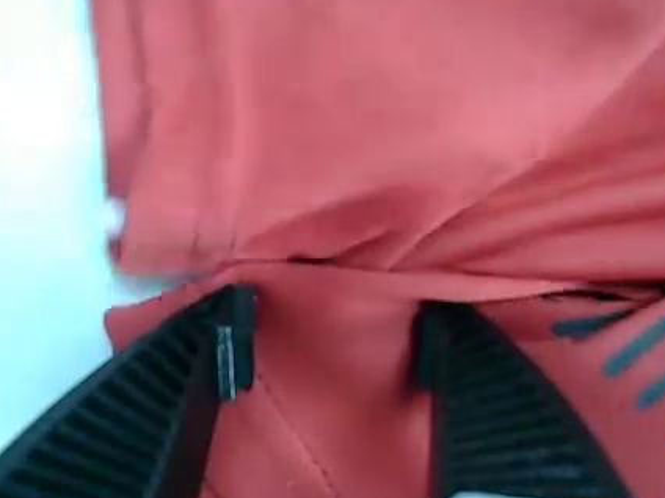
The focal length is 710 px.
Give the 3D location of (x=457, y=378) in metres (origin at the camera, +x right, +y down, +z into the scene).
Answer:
(0.018, 0.019, 0.107)

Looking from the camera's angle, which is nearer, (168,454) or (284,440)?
(168,454)

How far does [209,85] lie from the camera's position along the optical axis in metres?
0.119

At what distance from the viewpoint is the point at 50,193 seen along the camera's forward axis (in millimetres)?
130

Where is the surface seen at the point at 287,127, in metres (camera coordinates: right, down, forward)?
(-0.008, -0.021, 0.121)

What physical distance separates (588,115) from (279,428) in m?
0.079

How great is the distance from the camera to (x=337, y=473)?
141 mm

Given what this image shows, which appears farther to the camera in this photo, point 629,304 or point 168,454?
point 629,304

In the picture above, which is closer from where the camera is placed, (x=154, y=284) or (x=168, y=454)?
(x=168, y=454)

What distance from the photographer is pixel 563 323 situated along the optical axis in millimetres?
130

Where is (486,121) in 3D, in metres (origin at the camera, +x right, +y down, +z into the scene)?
(0.026, -0.021, 0.119)

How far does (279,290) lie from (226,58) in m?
0.043

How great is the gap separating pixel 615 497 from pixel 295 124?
0.238 ft

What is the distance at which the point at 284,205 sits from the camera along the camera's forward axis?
12.5 cm

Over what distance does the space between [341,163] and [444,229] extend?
0.022 metres

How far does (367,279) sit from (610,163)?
0.150 feet

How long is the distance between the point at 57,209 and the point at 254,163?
4.0cm

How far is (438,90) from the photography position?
11.8 cm

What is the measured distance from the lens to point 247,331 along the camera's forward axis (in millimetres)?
124

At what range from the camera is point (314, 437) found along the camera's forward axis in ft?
0.456

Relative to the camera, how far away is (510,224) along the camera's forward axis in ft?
0.413
